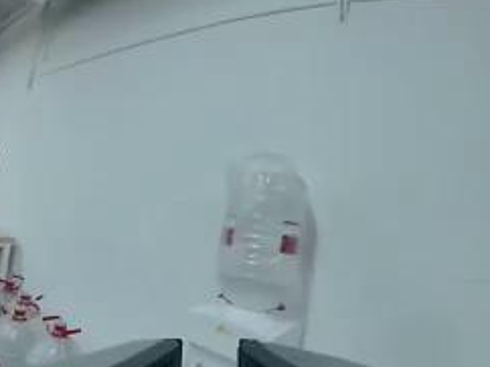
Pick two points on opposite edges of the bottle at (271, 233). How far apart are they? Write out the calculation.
True span ≈ 23.6 cm
Edge pixels: (223, 230), (302, 235)
Span in pixels = sqrt((302 - 223)^2 + (235 - 230)^2) = 79 px
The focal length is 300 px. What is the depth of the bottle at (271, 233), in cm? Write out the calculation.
Distance = focal length * true span / span in pixels = 300 * 23.6 / 79 = 89.6 cm
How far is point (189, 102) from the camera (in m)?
1.41
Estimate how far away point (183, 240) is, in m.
1.29
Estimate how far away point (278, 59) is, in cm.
120.5
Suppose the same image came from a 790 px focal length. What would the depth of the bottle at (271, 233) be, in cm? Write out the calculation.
Distance = focal length * true span / span in pixels = 790 * 23.6 / 79 = 236.0 cm
